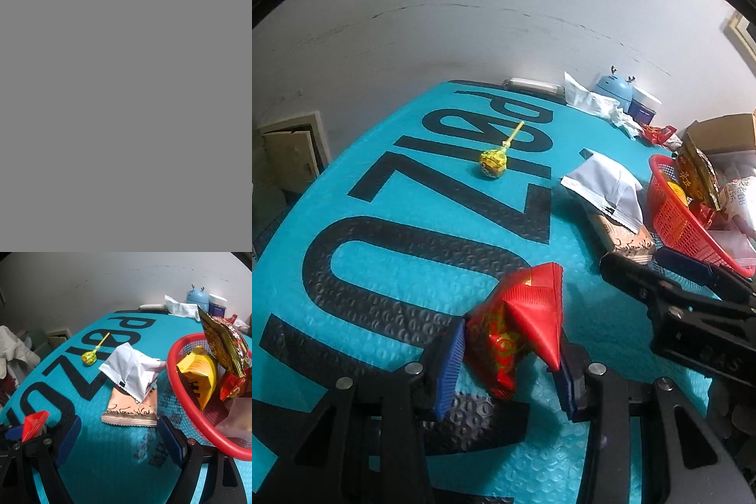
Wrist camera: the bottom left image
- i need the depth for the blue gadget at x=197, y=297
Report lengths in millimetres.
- 272 mm
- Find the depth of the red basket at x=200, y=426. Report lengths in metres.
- 0.070 m
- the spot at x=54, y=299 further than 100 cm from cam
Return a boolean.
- False
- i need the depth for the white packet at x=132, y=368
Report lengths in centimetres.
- 13.3 cm
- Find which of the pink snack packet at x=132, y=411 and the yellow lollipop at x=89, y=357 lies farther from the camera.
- The yellow lollipop
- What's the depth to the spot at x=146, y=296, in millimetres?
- 407 mm
